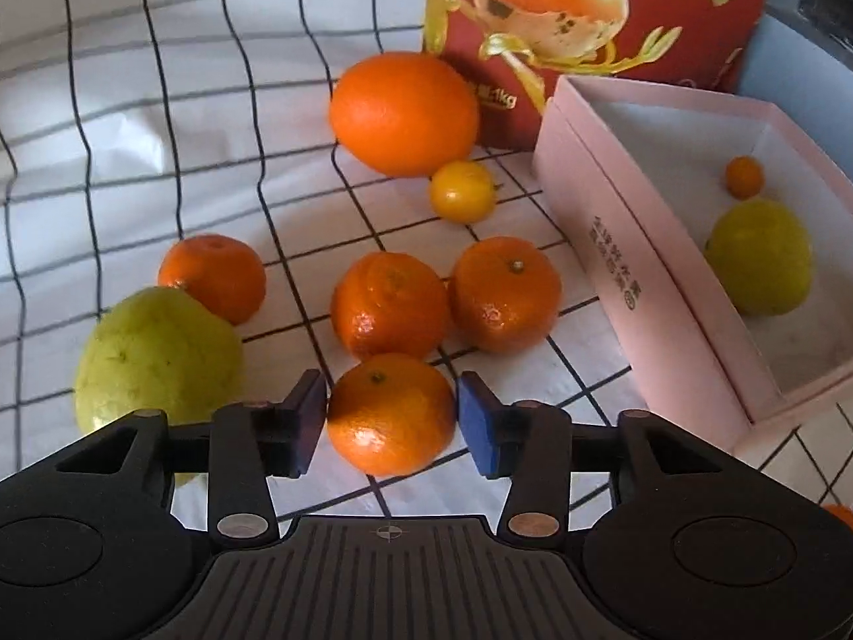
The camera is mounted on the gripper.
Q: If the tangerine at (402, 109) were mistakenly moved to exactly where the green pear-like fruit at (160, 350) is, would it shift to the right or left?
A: Left.
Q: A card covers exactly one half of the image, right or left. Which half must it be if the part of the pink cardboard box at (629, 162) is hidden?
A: Right.
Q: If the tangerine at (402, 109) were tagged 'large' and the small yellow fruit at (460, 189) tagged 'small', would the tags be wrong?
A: No.
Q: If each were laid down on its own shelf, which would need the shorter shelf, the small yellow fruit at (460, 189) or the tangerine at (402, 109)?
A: The small yellow fruit.
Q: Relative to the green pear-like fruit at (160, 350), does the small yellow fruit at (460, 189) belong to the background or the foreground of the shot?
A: The background.
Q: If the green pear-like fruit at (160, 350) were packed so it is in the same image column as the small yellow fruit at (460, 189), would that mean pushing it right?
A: Yes.
